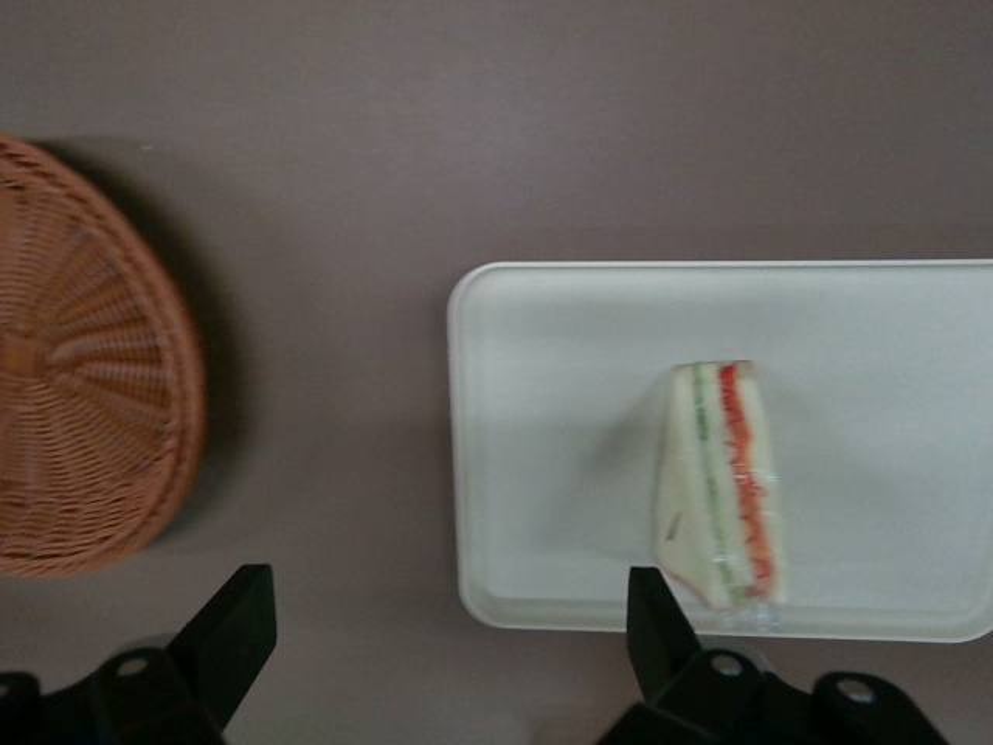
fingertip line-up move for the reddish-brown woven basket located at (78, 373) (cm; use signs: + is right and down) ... (-27.3, -1.7)
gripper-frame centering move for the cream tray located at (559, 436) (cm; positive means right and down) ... (5.3, 2.6)
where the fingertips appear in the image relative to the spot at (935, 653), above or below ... above
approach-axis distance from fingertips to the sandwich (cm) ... 17.4
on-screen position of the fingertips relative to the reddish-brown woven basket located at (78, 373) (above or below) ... below
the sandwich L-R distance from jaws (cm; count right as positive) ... 13.9
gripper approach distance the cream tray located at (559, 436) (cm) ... 24.2
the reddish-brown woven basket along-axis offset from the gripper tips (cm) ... 25.0
